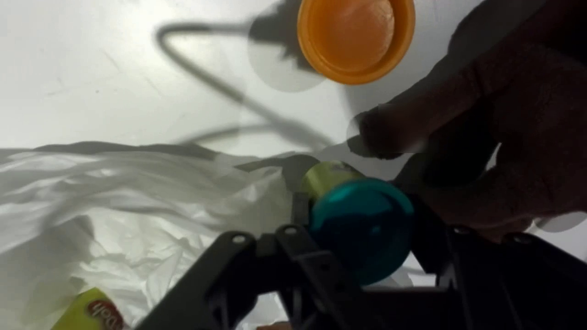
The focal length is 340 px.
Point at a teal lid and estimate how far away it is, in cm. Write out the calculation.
Location: (364, 229)
Edge pixels: (331, 190), (404, 260)
Span in the image = √((404 − 331)² + (260 − 190)²) = 101 px
Actual span ≈ 4.7 cm
Depth = focal length × actual span / span in the image = 340 × 4.7 / 101 = 15.8 cm
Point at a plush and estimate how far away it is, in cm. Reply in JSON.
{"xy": [527, 137], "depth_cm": 17.0}
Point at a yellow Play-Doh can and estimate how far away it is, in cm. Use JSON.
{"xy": [89, 314], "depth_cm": 22.0}
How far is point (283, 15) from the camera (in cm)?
19.3
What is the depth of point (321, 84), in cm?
21.1
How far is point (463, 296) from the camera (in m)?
0.085
